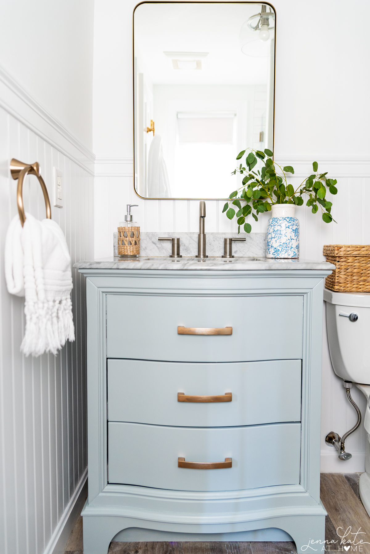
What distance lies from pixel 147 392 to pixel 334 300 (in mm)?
803

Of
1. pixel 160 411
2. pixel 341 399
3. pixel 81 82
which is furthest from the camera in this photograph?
pixel 341 399

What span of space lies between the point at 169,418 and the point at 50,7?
1263mm

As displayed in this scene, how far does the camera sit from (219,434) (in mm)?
1044

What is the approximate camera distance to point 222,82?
1.46 metres

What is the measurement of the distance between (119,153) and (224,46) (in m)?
0.64

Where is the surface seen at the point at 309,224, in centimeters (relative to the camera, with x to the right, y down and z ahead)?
(56, -23, 153)

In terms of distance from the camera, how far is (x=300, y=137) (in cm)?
150

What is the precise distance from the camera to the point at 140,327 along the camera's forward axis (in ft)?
3.42

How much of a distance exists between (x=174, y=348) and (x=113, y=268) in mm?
304

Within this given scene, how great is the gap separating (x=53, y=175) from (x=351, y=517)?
5.20 ft

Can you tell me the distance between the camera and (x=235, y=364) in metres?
1.04

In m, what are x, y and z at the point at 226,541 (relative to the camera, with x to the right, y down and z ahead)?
(0.14, 0.89, 1.14)

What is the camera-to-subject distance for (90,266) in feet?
3.34

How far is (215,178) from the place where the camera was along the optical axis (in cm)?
150

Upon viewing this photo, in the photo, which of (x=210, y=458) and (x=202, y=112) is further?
(x=202, y=112)

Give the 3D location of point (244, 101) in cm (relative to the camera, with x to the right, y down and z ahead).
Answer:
(26, -76, 147)

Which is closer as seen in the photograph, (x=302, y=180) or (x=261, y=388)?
(x=261, y=388)

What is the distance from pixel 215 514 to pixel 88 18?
1872mm

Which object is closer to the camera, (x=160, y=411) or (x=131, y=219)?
(x=160, y=411)

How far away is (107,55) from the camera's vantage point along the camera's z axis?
1479mm

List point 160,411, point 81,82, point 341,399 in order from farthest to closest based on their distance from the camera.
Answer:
point 341,399 → point 81,82 → point 160,411

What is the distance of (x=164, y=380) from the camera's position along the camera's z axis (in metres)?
1.04
